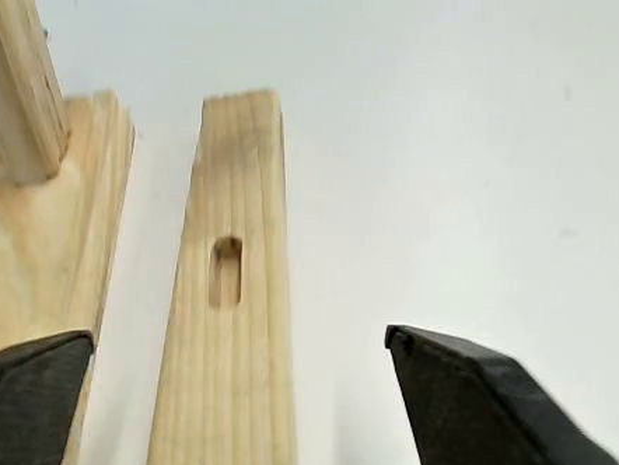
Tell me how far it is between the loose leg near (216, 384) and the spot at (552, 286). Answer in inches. 4.6 inches.
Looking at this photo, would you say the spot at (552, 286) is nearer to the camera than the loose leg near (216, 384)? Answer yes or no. No.
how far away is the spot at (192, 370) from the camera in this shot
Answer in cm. 11.6 centimeters.
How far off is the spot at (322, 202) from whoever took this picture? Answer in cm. 18.5 centimeters.
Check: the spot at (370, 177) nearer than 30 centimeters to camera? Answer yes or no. Yes.
